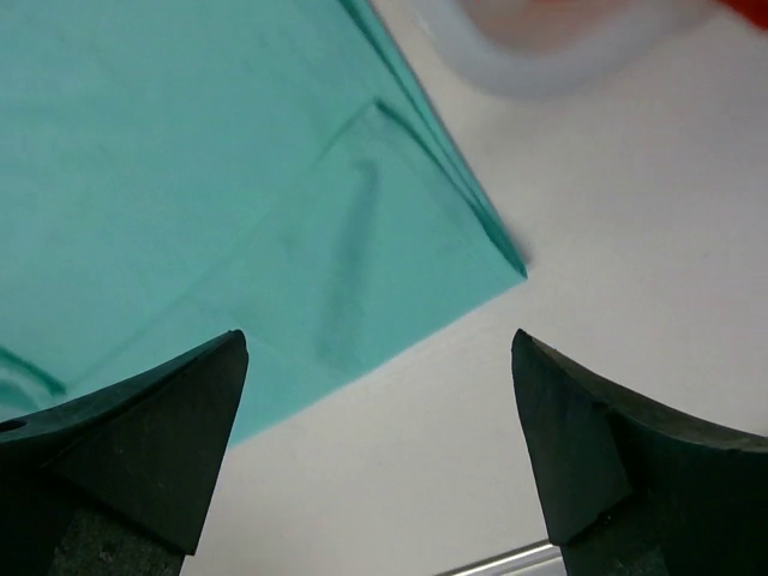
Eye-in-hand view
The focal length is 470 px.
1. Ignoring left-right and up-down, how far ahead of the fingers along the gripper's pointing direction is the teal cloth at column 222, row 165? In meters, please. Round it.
0.16
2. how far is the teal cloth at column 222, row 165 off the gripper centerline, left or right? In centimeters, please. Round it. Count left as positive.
+10
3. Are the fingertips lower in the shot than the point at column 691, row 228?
yes
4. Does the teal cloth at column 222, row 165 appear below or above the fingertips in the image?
above
